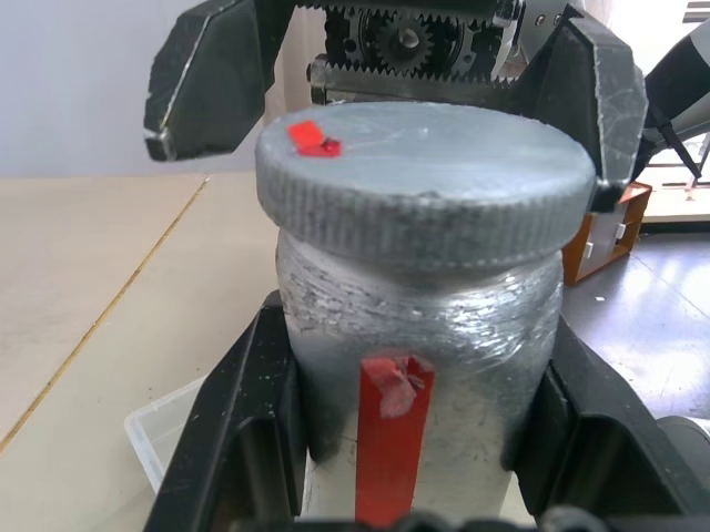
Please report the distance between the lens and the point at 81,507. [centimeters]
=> 22.5
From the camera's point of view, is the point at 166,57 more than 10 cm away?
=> No.
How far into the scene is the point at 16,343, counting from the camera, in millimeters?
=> 342
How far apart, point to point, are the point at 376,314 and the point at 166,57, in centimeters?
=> 5.4
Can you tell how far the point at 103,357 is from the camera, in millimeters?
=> 326
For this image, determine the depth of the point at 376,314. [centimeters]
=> 5.6
